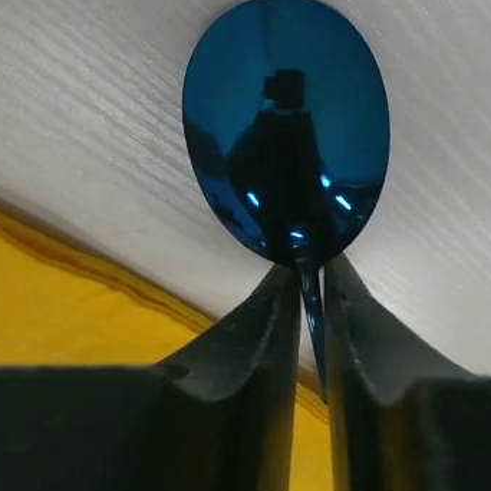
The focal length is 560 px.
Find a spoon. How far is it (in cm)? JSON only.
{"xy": [284, 89], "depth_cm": 10.8}
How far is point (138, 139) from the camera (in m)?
0.12
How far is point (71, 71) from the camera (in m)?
0.11
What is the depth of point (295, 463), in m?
0.22
